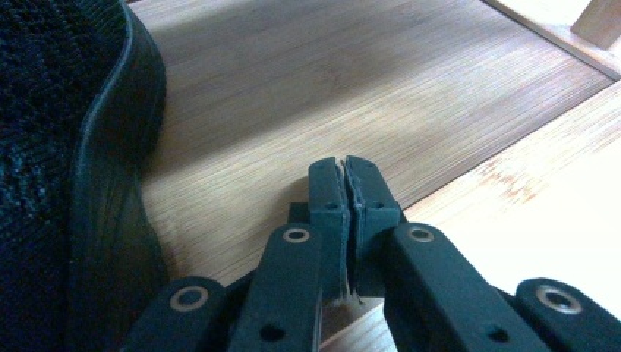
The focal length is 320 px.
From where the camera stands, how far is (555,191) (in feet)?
0.382

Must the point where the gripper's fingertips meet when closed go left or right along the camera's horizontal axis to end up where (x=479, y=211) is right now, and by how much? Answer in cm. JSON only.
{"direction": "right", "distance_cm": 5.0}

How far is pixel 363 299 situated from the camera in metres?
0.085

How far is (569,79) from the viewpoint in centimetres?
14.7

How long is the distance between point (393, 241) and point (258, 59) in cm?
12.4

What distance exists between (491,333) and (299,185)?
82 millimetres

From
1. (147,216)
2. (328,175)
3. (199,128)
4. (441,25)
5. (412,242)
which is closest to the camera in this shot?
(412,242)

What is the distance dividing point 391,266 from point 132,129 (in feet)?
0.349

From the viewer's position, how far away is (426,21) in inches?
6.83

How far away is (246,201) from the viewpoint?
0.384ft

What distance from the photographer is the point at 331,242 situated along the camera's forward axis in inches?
2.99

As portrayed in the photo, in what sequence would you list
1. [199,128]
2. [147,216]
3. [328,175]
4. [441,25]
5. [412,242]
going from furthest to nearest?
[441,25] → [199,128] → [147,216] → [328,175] → [412,242]

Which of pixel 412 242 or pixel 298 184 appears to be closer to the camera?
pixel 412 242

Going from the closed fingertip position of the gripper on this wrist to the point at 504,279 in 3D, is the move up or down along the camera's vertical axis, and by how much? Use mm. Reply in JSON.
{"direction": "down", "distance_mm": 25}

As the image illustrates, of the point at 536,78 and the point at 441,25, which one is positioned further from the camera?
the point at 441,25

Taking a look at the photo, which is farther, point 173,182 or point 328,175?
point 173,182

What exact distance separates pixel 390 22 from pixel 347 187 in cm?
12.8

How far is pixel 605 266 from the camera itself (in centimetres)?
10.2

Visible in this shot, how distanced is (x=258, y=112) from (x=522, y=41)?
0.140m

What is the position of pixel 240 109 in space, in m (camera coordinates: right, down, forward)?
(-0.031, -0.030, 0.142)

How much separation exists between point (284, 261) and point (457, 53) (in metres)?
0.147

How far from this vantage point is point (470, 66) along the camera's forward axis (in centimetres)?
15.3

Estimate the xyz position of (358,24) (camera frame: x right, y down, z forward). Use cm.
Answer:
(2.6, -8.3, 17.3)

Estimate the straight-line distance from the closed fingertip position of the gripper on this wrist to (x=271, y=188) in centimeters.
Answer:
2.5

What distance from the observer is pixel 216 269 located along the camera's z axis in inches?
4.09

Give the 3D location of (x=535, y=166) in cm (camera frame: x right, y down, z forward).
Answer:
(8.7, -0.4, 12.2)

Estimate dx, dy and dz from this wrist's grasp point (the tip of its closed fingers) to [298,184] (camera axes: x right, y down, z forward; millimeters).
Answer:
(-14, -5, 7)
